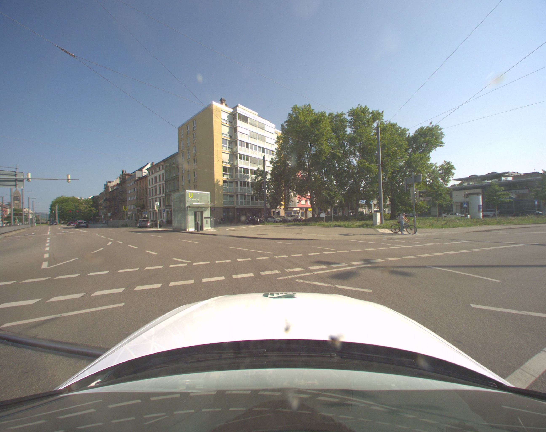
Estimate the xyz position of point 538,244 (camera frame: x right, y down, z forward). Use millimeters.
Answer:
(10295, 1151, 8049)

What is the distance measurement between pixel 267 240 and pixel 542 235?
14.4 meters

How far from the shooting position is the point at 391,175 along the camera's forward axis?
110ft

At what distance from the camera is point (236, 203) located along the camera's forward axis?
136ft

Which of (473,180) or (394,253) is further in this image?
(473,180)

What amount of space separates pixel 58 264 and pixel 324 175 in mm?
37168

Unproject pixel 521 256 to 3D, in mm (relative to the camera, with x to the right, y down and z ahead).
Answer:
(6991, 1175, 5850)

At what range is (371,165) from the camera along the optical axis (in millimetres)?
28234

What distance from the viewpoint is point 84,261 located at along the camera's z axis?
6375mm

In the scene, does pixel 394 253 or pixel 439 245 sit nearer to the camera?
pixel 394 253

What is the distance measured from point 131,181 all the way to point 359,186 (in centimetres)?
8141

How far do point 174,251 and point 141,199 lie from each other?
73.7m

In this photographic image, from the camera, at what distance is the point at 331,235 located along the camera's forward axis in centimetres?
1311

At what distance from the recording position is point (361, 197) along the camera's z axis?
1473 inches

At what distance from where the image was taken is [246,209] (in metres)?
43.9

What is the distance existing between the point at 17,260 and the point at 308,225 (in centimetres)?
1924

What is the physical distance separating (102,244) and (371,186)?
32528 mm

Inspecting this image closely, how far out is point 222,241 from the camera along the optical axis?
421 inches

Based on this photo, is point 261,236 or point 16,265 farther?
point 261,236

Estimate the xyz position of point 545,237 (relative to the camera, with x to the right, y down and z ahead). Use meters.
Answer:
(13.02, 1.09, 9.90)

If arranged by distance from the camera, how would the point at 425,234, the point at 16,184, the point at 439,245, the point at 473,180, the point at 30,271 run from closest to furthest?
the point at 30,271, the point at 439,245, the point at 425,234, the point at 16,184, the point at 473,180

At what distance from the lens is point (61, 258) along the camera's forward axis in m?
7.10

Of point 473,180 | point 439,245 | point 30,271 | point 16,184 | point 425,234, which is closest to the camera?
point 30,271
